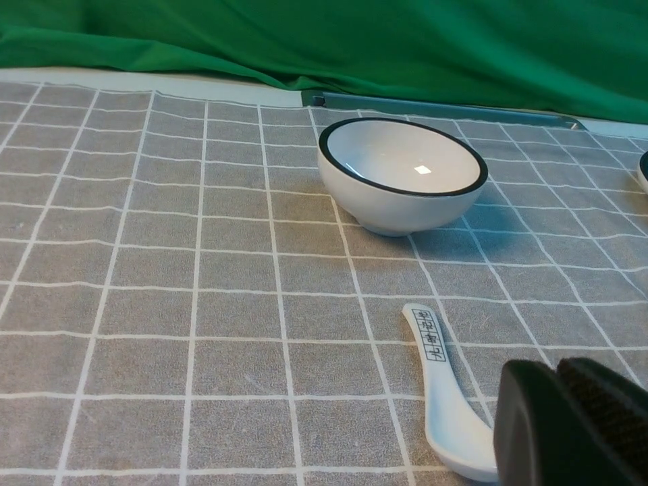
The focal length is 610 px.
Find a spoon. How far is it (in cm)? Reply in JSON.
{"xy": [459, 433], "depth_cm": 27.8}
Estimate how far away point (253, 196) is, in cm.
43.5
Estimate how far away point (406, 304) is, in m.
0.350
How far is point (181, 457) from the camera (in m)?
0.254
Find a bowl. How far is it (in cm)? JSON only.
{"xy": [401, 173], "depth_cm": 43.9}
